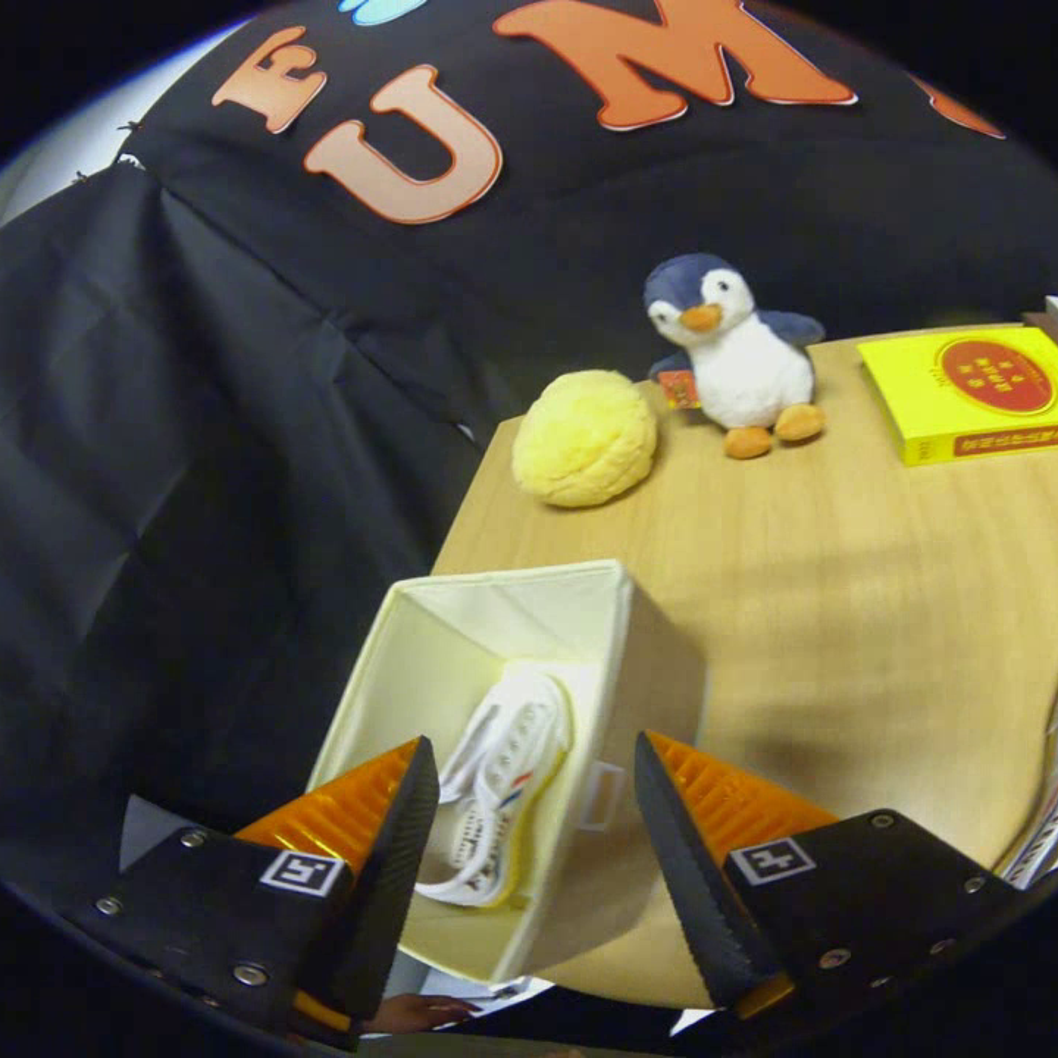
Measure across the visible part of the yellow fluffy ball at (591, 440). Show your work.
Physical size ≈ 14.3 cm
Edges: (515, 440), (659, 440)
Apparent size = 659 - 515 = 144 px
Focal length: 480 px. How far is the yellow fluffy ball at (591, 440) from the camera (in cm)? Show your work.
Distance from the camera = focal length * physical size / apparent size = 480 * 14.3 / 144 = 47.7 cm
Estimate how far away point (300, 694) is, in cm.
85.6
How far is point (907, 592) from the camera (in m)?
0.267
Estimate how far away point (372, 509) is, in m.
0.956
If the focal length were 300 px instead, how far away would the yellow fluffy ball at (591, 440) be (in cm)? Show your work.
Distance from the camera = focal length * physical size / apparent size = 300 * 14.3 / 144 = 29.8 cm
